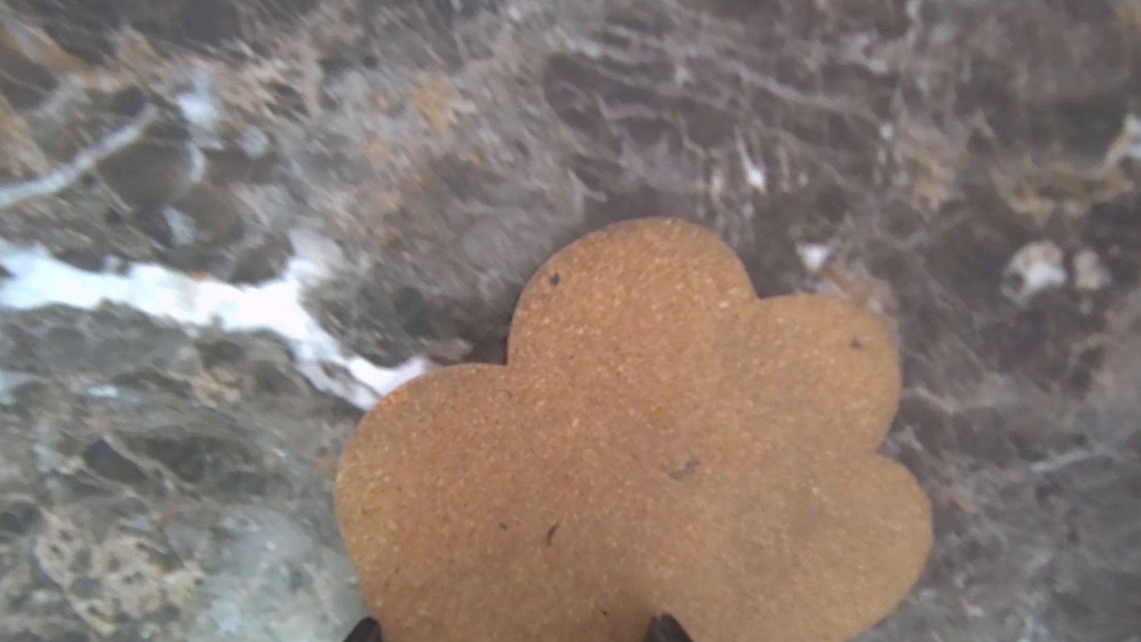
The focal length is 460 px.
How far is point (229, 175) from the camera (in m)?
0.088
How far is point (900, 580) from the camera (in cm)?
10.7
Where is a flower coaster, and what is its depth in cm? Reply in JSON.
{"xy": [642, 469], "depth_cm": 9.3}
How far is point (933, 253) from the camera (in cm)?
10.5
